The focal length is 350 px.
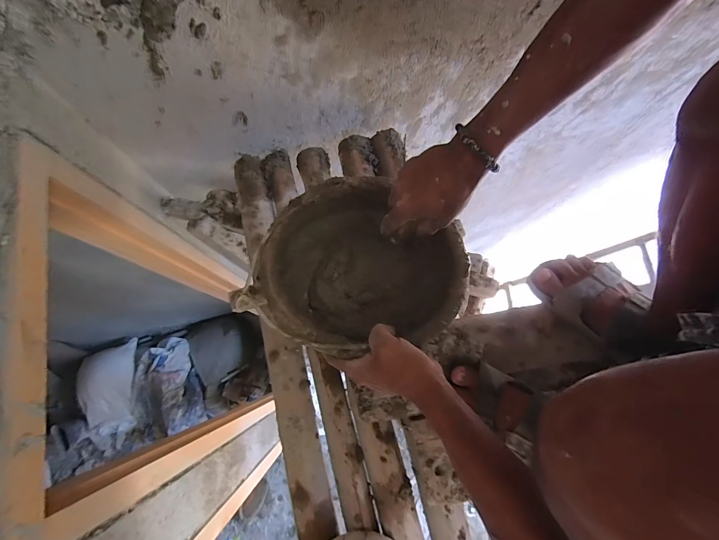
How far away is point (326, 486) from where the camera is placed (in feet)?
1.87

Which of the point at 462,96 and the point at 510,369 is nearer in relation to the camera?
the point at 510,369

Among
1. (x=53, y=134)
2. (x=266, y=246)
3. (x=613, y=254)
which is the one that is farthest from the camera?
(x=613, y=254)

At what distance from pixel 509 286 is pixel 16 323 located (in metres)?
2.21

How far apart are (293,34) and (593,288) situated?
1.873ft

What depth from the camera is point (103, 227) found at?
2.089 feet

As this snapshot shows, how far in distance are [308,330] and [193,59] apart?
17.13 inches

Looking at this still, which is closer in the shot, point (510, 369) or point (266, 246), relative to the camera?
point (266, 246)

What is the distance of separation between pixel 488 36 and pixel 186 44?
0.47 m

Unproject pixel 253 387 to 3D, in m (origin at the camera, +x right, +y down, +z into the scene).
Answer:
(-0.726, 0.800, 2.378)

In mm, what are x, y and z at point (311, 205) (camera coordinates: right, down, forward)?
(-65, -87, 468)

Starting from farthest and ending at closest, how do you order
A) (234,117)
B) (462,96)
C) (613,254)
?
(613,254) → (462,96) → (234,117)

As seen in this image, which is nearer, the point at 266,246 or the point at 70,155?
the point at 266,246

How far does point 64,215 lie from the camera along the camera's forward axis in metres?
0.57

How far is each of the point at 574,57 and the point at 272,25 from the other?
392 millimetres

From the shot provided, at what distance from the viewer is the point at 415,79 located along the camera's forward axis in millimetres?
641

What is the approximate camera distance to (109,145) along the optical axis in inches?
25.22

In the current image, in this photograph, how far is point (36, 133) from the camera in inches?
18.49

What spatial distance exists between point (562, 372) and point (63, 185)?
30.98 inches

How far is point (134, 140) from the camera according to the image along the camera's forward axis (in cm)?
64.9

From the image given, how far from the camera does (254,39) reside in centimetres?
50.0

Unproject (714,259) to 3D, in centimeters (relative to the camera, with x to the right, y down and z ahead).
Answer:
(30.3, -0.9, 29.8)

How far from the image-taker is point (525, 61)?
1.039 ft
